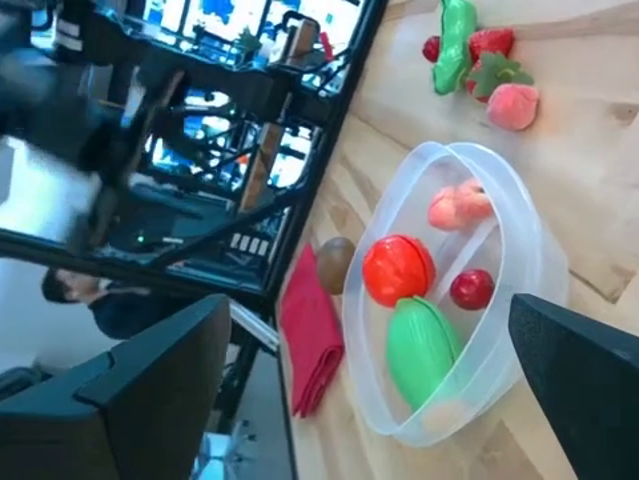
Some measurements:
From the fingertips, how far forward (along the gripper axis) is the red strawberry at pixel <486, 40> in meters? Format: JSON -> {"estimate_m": 0.255}
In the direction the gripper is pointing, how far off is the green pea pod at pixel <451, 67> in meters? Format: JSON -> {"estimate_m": 0.286}
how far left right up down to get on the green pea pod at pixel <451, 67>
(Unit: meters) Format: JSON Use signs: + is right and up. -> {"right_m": 0.079, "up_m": 0.061}
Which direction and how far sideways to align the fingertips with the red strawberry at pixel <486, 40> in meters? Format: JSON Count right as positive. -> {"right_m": 0.096}
